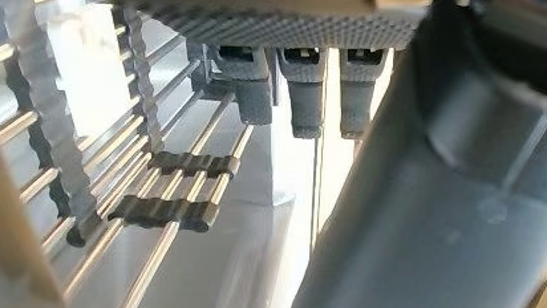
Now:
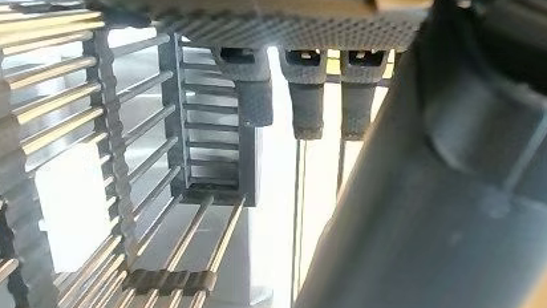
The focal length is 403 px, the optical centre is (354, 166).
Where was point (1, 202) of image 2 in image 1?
[13, 46]
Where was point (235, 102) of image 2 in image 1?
out of view
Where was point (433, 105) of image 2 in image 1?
on the gripper
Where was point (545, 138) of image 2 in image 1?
on the gripper
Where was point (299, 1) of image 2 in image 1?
on the gripper
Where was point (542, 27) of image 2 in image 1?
on the gripper
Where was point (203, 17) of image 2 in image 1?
on the gripper
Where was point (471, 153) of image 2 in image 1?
on the gripper
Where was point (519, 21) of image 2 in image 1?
on the gripper
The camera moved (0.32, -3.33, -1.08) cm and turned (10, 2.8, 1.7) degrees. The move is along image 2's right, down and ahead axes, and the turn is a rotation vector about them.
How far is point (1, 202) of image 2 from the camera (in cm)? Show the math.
Same point in image 1: (13, 46)
Lens distortion: small
Corrected for the turn = (13, 46) rotated by (-10, -2.8, -1.7) degrees = (-12, 126)
Parallax in y = 126 - 202 = -76 px
Pixels from centre = 126 - 166 = -40 px
Depth = (focal length × move down - pixels from centre × move ahead) / parallax = (403 × (-3.33) - (-40) × (-1.08)) / (-76) = (-1341.99 - 43.2) / (-76) = -1385.19 / (-76) = 18.2 cm
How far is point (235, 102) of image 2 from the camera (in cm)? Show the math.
Same point in image 1: out of view, so can't triangulate
Depth by eye ≈ 43.0 cm
